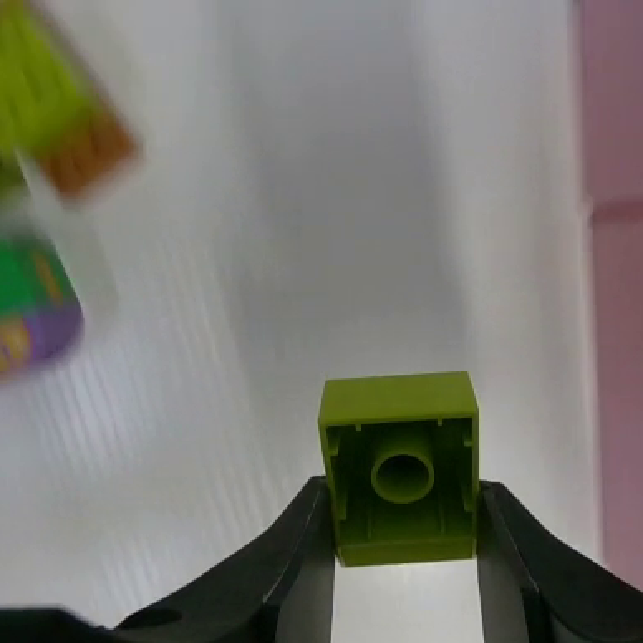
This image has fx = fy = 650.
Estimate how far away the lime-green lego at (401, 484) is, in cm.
15.1
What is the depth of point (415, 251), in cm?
23.7
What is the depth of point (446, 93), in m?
0.225
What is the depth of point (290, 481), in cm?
25.3
